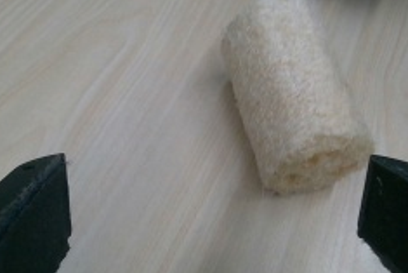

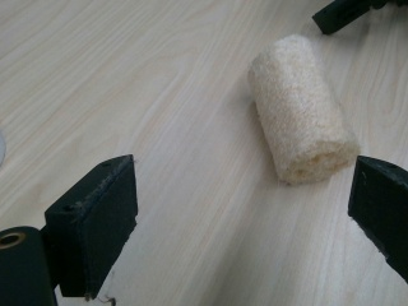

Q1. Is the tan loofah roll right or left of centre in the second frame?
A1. right

